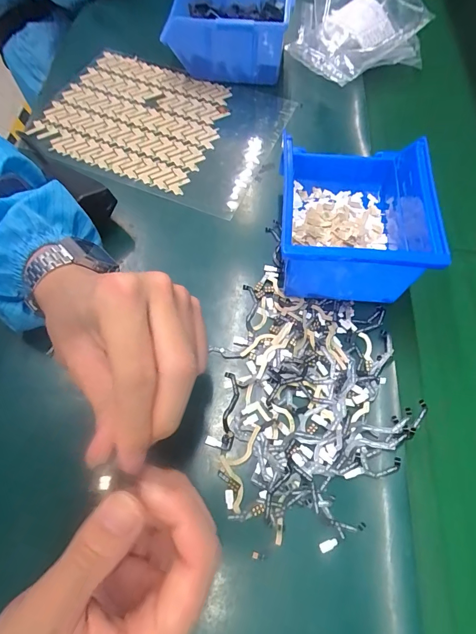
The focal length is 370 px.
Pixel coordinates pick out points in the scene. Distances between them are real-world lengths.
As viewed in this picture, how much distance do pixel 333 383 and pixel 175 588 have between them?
16.0cm

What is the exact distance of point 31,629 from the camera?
0.483ft

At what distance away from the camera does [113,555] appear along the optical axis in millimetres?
153

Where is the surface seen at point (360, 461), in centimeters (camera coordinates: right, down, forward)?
(8.1, 9.6, 24.5)

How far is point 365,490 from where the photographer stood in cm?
23.9

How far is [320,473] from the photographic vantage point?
24.3 cm

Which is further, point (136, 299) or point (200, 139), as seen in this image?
point (200, 139)

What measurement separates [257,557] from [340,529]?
54mm

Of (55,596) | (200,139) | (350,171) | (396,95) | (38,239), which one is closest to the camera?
(55,596)

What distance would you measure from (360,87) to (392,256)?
0.28 metres

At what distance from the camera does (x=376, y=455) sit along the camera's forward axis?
0.806ft

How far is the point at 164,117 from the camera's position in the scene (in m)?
0.40

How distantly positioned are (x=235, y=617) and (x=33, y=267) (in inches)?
9.66

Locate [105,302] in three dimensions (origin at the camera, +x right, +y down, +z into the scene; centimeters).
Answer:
(-6.2, -0.7, 17.3)

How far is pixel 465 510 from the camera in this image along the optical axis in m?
0.25

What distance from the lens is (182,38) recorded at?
38.7 cm

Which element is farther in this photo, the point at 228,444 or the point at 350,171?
the point at 350,171

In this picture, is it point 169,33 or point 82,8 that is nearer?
point 169,33

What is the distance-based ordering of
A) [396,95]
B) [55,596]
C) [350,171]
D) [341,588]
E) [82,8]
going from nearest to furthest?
[55,596], [341,588], [350,171], [396,95], [82,8]

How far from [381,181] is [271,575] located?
1.035ft

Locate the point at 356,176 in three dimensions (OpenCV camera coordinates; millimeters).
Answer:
(106, -126, 332)

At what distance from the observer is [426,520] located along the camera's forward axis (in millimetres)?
238

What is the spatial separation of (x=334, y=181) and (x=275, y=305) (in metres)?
0.13
